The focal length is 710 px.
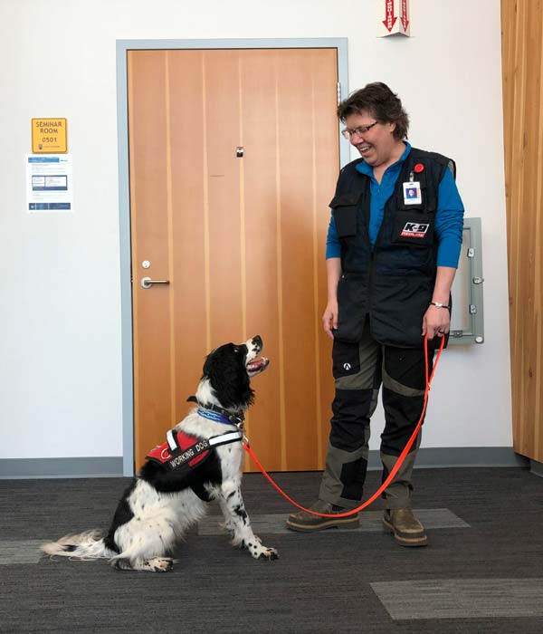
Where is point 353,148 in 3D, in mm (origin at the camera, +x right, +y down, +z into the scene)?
(453, -929, 3930)

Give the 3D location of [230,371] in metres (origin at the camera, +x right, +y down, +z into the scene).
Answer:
(-0.14, 0.19, 2.49)

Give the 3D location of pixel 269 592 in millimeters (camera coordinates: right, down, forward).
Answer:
(-7, 824, 2123)

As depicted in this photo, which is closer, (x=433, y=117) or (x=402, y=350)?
(x=402, y=350)

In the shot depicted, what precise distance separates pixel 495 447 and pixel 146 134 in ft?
8.56

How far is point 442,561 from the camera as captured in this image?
238 centimetres

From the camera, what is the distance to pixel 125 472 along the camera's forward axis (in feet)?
12.8

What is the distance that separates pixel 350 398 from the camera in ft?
9.04

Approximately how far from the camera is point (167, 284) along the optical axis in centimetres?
392

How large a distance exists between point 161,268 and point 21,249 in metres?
0.78

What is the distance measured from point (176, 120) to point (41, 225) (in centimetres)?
95

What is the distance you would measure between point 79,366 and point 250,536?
5.93 feet

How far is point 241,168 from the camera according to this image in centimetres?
392

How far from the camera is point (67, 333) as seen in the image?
3924 millimetres

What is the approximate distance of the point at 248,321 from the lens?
3.92m

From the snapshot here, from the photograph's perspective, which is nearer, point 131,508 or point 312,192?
point 131,508

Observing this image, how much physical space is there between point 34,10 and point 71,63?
13.7 inches

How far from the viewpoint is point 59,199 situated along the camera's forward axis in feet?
12.8

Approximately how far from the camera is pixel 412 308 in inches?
102

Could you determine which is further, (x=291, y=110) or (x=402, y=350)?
(x=291, y=110)

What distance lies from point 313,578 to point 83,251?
7.75 feet
